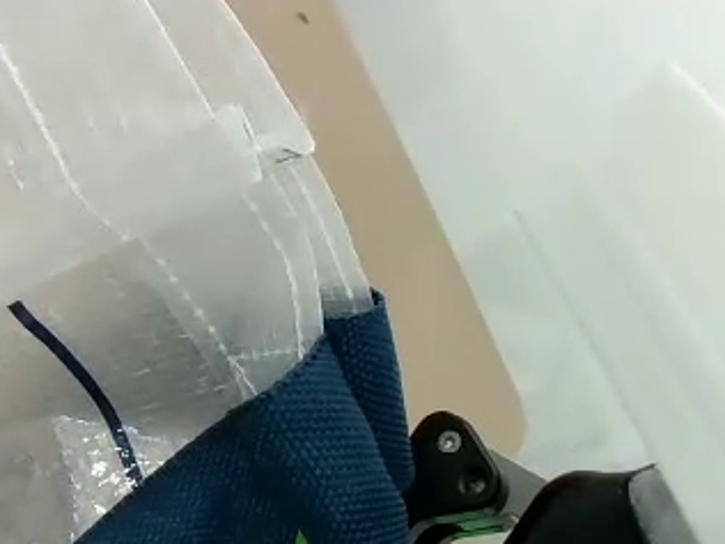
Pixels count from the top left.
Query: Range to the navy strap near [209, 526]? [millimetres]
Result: I'd estimate 137 millimetres.
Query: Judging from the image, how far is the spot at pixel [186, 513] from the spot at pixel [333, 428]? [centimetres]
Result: That's roughly 3.2 centimetres.
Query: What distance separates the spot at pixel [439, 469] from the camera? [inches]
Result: Roughly 6.0 inches.
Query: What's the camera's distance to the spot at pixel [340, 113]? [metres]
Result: That's 0.707 metres.
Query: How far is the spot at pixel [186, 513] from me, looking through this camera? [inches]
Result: 5.4 inches from the camera.
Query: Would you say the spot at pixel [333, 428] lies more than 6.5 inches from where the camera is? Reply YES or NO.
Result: NO.
